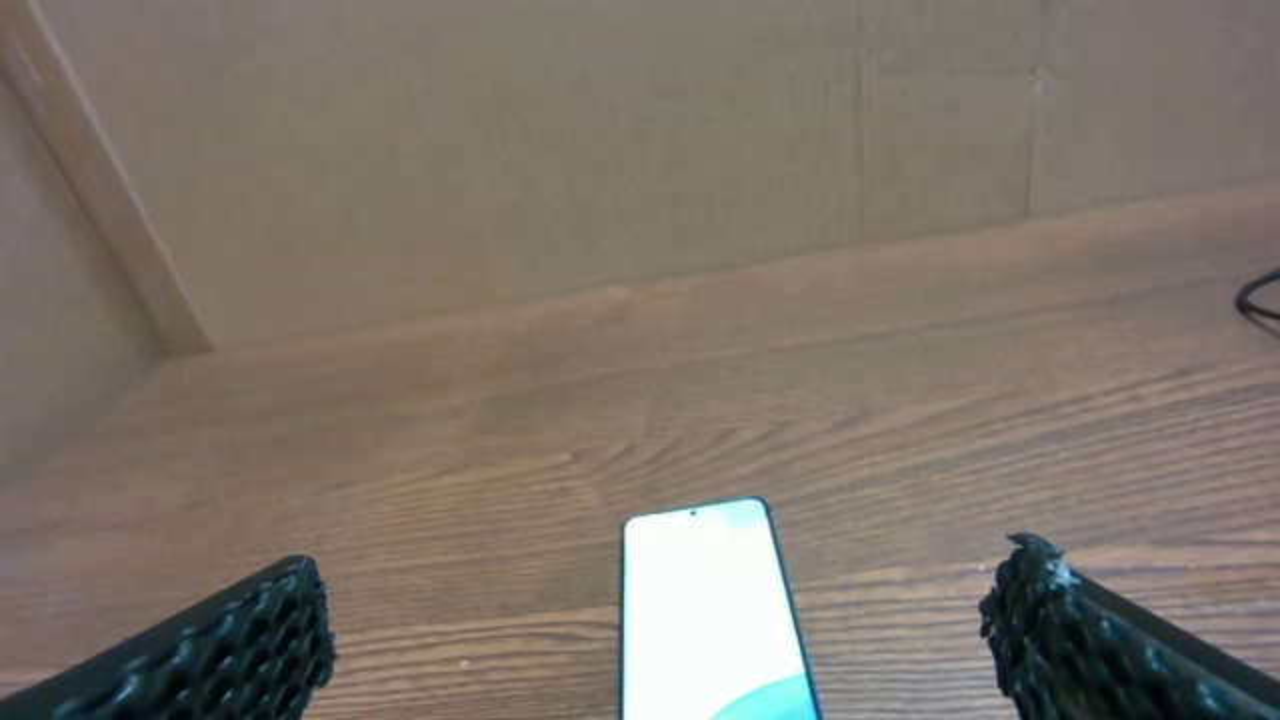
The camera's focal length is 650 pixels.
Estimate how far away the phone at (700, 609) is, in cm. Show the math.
Actual size ≈ 7.4 cm
Opposite edges: (623, 609), (793, 609)
Size in pixels = 793 − 623 = 170 px
Distance = focal length × actual size / size in pixels = 650 × 7.4 / 170 = 28.3 cm
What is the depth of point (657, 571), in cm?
30.3
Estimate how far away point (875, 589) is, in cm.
28.3
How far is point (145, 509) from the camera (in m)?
0.44
